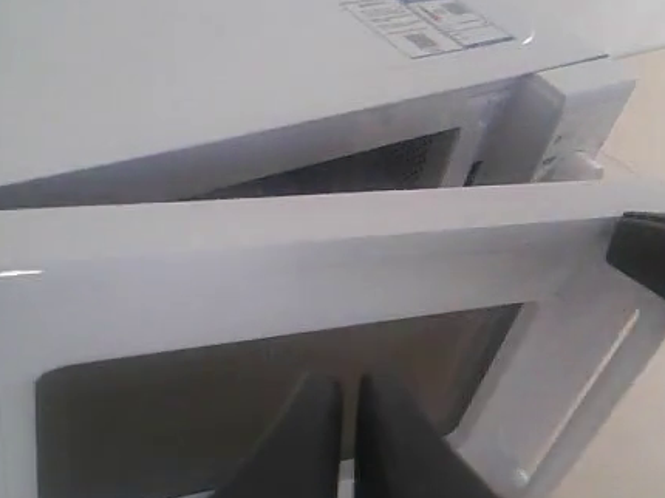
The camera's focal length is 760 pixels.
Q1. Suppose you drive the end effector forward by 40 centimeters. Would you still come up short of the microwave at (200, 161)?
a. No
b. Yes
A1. a

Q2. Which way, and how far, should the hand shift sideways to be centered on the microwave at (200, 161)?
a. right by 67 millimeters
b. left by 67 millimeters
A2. b

